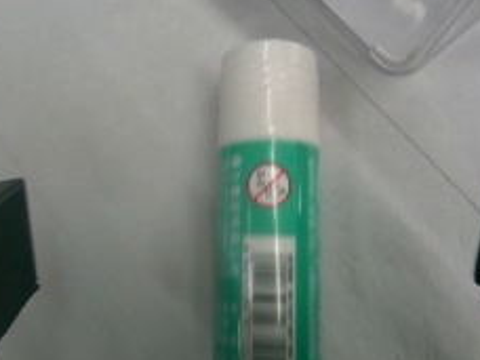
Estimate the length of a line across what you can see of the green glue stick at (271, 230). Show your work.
Physical span ≈ 2.3 cm
Endpoints: (220, 230), (318, 230)
Span in pixels = 318 - 220 = 98 px
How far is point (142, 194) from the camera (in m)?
0.132
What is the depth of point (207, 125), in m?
0.136
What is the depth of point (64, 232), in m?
0.132
